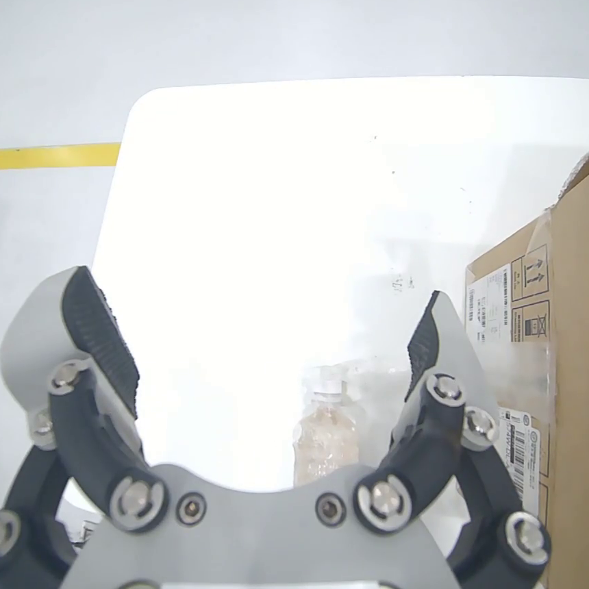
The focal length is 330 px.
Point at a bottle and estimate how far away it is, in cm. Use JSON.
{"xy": [327, 437], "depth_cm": 32.2}
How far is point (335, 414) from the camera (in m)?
0.336
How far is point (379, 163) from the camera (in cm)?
41.8
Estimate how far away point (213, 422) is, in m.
0.376
